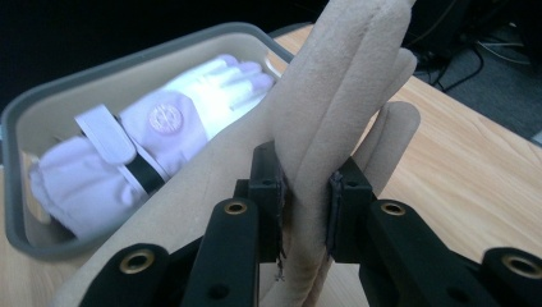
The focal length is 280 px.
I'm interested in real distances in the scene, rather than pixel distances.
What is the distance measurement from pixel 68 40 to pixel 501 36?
2.033m

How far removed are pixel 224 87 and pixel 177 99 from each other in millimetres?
49

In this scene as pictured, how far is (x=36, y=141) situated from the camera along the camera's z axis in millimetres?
266

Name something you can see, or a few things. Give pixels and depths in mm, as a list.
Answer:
- tub (38,250): 165 mm
- white glove (146,147): 237 mm

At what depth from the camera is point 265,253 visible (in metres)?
0.077

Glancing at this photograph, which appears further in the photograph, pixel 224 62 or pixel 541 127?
pixel 541 127

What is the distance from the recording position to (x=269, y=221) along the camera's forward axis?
0.241ft

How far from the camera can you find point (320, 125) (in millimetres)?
79

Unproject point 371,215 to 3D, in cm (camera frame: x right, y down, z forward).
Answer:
(2.5, 1.5, 6.8)

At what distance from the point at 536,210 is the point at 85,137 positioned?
423mm

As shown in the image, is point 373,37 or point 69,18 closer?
point 373,37

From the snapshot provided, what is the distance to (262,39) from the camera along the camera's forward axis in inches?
12.93

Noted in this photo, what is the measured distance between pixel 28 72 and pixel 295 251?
91.6 cm

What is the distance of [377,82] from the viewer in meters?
0.073

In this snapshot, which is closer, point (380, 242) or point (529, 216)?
point (380, 242)

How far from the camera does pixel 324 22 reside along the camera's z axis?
7.6 cm

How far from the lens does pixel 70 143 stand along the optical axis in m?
0.238

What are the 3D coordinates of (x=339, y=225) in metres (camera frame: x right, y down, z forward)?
(0.019, 0.020, 0.075)
